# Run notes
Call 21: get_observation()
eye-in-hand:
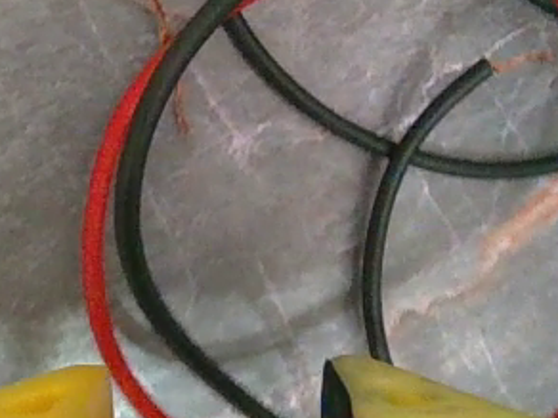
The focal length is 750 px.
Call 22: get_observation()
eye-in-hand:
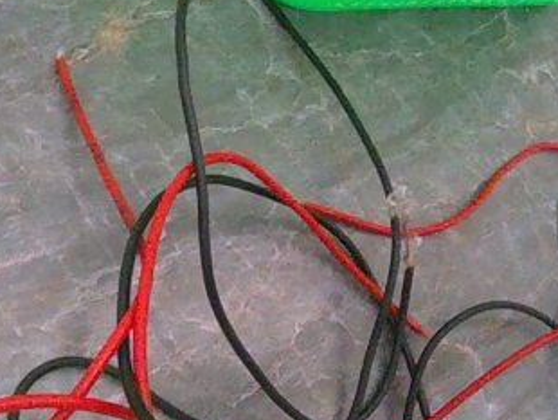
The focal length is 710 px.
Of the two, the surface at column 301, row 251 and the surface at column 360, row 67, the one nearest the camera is the surface at column 301, row 251.
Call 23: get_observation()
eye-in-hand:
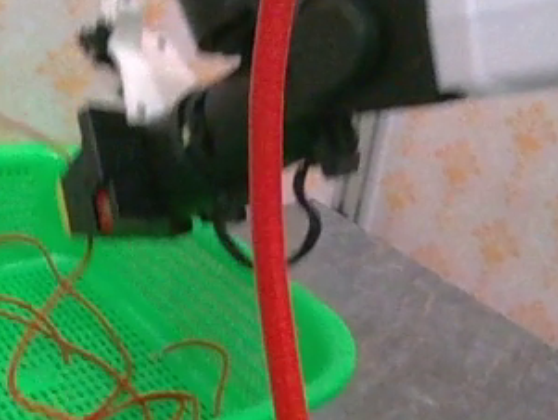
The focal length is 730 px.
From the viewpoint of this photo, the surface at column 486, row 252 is 76.1 cm away.
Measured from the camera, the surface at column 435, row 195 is 80.6 cm away.
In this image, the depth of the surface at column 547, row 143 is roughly 68.9 cm.
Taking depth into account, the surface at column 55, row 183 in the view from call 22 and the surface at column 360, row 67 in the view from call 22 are 14.0 cm apart.
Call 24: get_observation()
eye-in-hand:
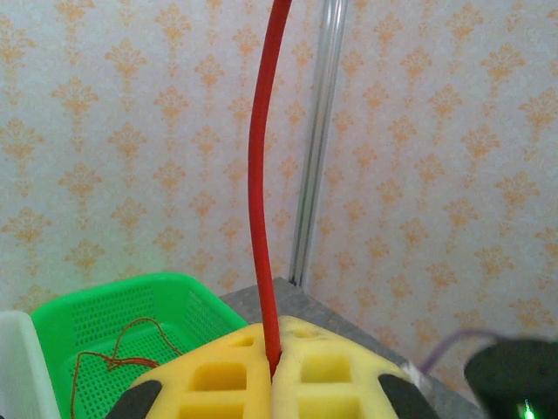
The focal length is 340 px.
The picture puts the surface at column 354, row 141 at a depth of 73.8 cm.
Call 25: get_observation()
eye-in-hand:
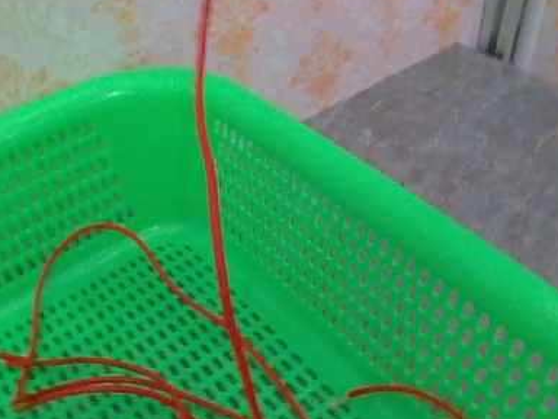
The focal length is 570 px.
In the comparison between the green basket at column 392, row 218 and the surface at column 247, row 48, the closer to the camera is the green basket at column 392, row 218.
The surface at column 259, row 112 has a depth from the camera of 28.9 cm.
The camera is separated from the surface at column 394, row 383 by 25.9 cm.
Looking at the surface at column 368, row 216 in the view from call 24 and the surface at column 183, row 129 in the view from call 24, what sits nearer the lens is the surface at column 183, row 129 in the view from call 24.
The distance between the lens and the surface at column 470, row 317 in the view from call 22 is 28.5 cm.
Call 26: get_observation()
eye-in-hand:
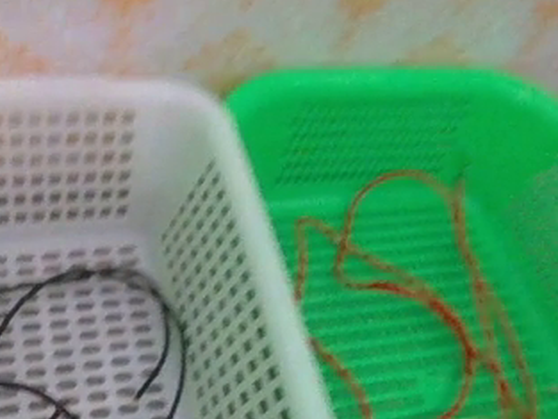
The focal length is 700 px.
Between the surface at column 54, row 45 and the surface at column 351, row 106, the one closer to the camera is the surface at column 54, row 45.
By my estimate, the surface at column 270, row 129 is 44.4 cm from the camera.
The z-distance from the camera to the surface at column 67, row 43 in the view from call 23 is 61.7 cm.
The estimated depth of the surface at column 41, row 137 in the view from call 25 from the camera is 30.6 cm.
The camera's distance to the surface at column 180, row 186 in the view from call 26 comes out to 40.9 cm.
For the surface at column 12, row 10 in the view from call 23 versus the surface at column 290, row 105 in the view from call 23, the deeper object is the surface at column 12, row 10 in the view from call 23.
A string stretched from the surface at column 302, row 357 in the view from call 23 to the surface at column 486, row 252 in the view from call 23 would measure 38.4 cm.
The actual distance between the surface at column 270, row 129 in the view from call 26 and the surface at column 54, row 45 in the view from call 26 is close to 14.0 cm.
